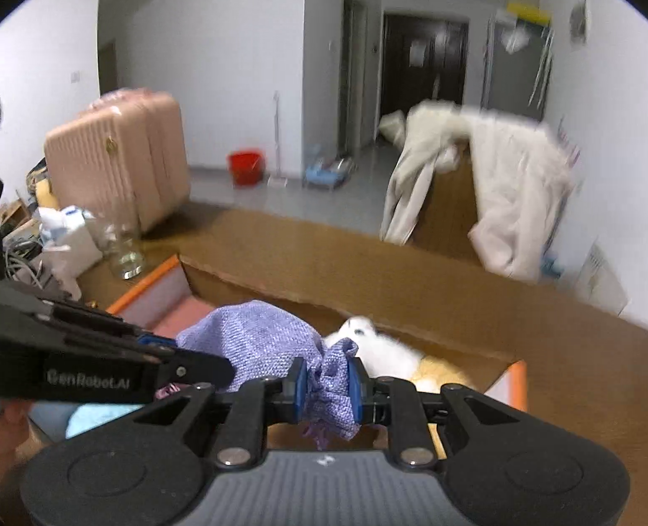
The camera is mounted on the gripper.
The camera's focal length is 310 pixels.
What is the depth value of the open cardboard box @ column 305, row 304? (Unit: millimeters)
248 millimeters

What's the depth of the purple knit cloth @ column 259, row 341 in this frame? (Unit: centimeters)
15.6 centimeters

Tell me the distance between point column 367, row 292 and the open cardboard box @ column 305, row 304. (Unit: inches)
5.3 inches

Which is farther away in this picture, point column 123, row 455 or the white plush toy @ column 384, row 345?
The white plush toy @ column 384, row 345

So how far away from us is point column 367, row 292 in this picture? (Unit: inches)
14.3 inches

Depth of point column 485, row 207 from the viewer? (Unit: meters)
0.787 meters

